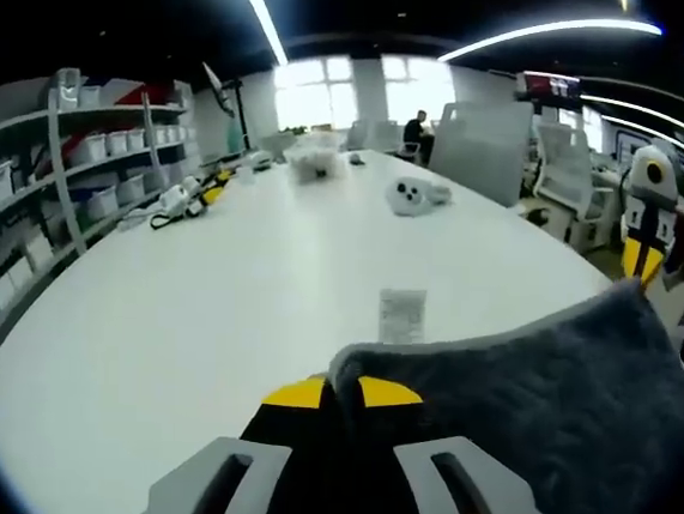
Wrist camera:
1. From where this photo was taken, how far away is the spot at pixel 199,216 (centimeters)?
Roughly 56.3 cm.
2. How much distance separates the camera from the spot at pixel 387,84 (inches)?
Around 182.3 in.
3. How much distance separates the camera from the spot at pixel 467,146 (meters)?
Roughly 0.775 m.
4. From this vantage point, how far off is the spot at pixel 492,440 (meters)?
Maybe 0.089 m.
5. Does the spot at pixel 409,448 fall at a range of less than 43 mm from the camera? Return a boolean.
False
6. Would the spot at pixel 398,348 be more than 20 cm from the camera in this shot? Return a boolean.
False
